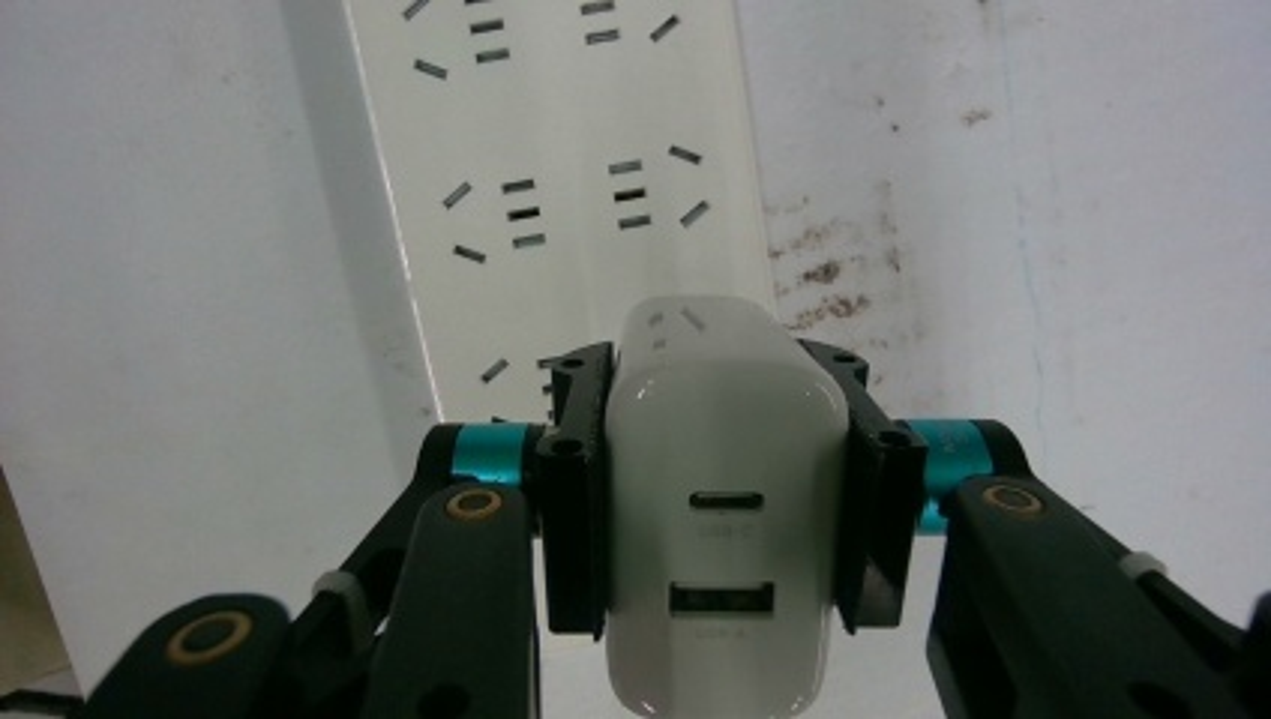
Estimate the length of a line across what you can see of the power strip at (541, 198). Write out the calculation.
Real size ≈ 8.4 cm
Edge pixels: (392, 218), (752, 171)
Apparent size = √((752 - 392)² + (218 - 171)²) = 363 px
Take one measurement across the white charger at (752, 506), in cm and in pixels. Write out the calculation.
Real size ≈ 2.8 cm
Edge pixels: (608, 505), (833, 508)
Apparent size = √((833 - 608)² + (508 - 505)²) = 225 px
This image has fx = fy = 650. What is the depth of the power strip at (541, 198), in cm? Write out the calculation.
Depth = focal length × real size / apparent size = 650 × 8.4 / 363 = 15.0 cm
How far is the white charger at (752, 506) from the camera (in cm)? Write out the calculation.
Depth = focal length × real size / apparent size = 650 × 2.8 / 225 = 8.1 cm
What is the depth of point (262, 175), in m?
0.173
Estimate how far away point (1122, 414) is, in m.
0.196
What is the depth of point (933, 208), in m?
0.184
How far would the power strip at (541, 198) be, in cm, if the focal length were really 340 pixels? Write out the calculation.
Depth = focal length × real size / apparent size = 340 × 8.4 / 363 = 7.9 cm
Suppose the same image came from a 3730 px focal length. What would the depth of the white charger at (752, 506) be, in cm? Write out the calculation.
Depth = focal length × real size / apparent size = 3730 × 2.8 / 225 = 46.4 cm
